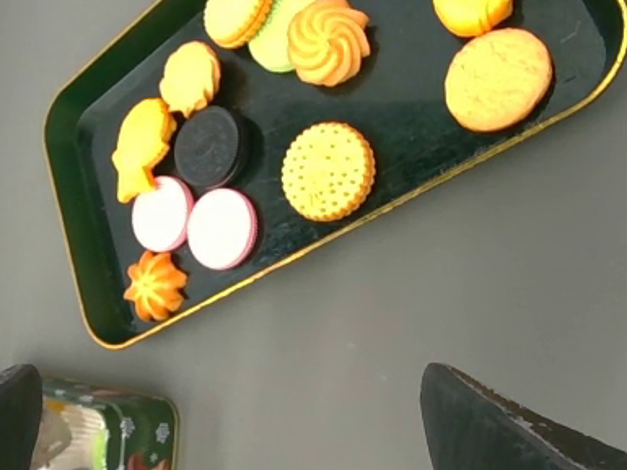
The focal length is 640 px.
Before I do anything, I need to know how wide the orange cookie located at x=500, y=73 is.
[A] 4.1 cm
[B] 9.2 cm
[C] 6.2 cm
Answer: A
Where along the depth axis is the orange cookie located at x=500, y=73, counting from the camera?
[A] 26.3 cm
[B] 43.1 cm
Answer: A
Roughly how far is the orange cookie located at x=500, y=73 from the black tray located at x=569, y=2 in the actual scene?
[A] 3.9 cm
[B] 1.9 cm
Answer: A
